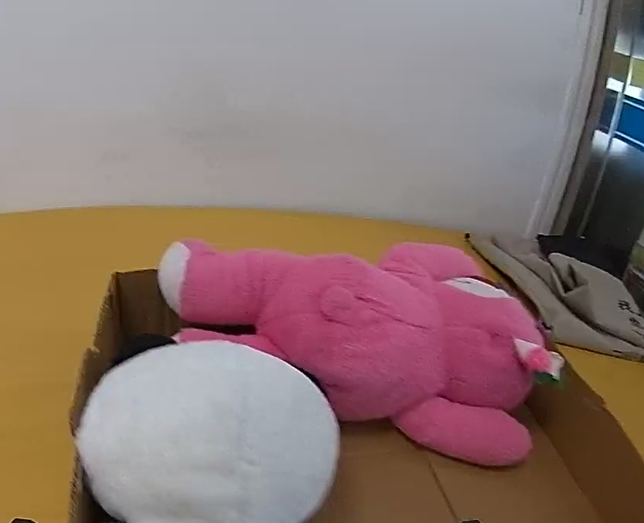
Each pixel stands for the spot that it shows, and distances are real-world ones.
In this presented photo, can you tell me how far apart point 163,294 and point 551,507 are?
423 millimetres

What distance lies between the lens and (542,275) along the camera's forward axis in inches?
31.68

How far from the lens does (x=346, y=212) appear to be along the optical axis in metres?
0.95

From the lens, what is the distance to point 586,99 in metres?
0.95

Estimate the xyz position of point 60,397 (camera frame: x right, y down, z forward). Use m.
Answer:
(-0.235, 0.115, 0.369)

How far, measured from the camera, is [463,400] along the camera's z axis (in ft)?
1.33

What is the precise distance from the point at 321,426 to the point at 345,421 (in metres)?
0.15

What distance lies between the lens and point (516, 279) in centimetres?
77.9

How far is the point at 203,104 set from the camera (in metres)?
0.78

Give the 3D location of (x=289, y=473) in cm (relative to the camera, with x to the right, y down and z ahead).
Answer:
(-1.6, 11.2, 23.3)

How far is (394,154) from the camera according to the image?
3.013 feet

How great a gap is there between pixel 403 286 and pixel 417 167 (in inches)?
22.77

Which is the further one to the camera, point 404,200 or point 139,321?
point 404,200

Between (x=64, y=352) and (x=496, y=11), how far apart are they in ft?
3.13

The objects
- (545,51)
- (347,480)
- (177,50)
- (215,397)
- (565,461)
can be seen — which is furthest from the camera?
(545,51)

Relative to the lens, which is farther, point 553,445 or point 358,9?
point 358,9

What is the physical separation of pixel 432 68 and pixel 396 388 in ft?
2.27

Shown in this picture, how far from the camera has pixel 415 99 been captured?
2.866 ft

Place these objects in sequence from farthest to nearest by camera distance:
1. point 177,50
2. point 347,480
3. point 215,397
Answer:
point 177,50, point 347,480, point 215,397

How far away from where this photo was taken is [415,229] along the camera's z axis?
3.195 ft

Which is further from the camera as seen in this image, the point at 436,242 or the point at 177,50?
the point at 436,242

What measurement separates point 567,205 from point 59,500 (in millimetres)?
1159

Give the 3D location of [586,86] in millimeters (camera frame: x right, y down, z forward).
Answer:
(620, -446, 941)
